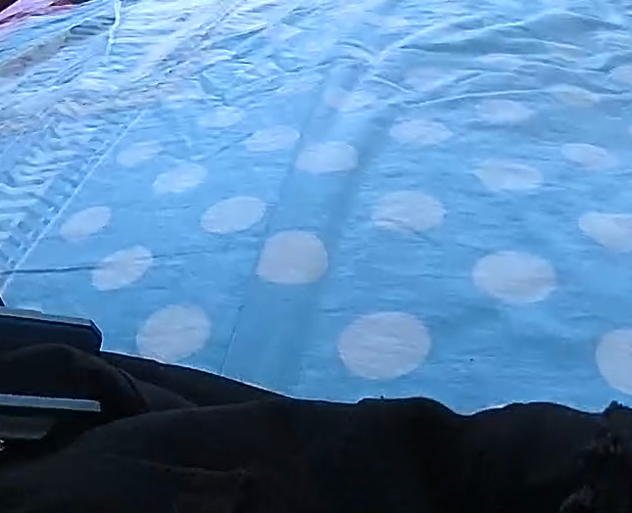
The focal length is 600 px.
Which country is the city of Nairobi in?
Kenya

In terms of depth, which comes first from the camera: the point at [484, 313] or the point at [174, 7]?
the point at [484, 313]

The point at [384, 331] and the point at [119, 268]: which of them is farther from the lens?
the point at [119, 268]

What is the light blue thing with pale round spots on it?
A polka-dot cloth

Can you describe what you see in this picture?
A light blue fabric with pale polka dots is spread out, with a striped area on the left and dark material across the front.

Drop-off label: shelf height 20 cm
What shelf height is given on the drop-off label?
20 cm

Is the point at [80, 455] nearer to the camera than the spot @ [406, 86], or the other way round?
the point at [80, 455]

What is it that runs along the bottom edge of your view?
It is a bunched-up, black, fabric-like material.

